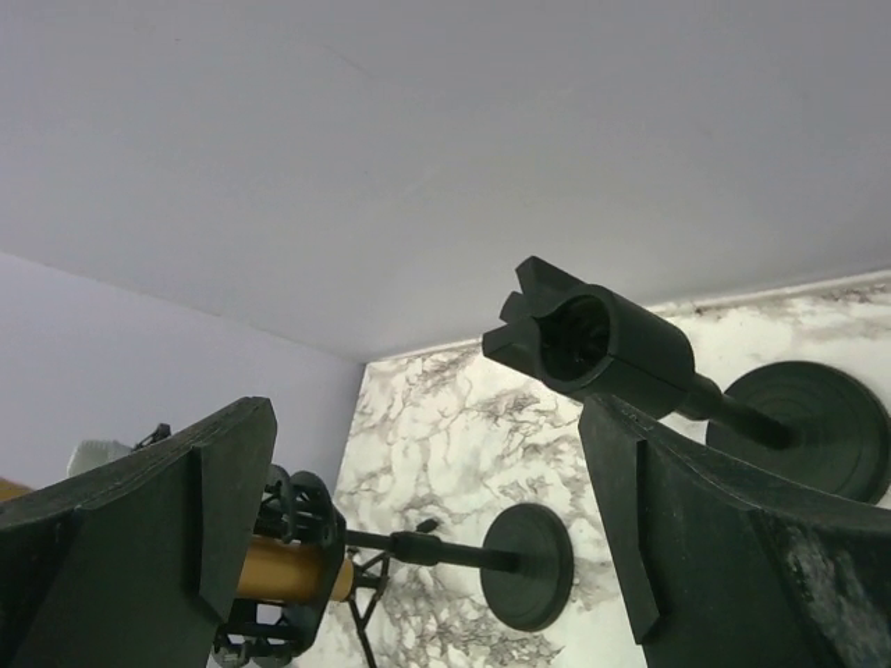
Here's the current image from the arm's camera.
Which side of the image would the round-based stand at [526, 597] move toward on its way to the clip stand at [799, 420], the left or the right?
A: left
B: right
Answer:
B
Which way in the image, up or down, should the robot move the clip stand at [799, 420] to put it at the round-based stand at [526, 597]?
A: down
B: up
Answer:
A
